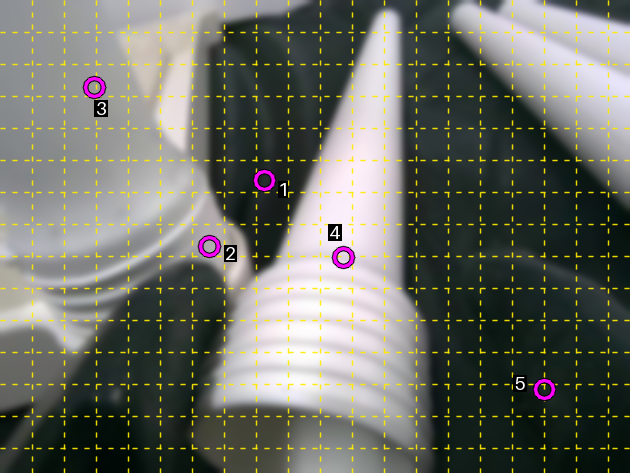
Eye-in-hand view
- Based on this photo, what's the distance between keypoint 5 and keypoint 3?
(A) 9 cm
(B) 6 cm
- A
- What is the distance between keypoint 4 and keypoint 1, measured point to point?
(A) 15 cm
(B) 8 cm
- A
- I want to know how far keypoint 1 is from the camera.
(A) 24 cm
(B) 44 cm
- A
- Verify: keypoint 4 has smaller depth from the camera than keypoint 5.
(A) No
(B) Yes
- A
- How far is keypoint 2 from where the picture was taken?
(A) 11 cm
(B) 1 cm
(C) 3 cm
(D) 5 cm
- A
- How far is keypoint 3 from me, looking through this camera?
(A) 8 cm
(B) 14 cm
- A
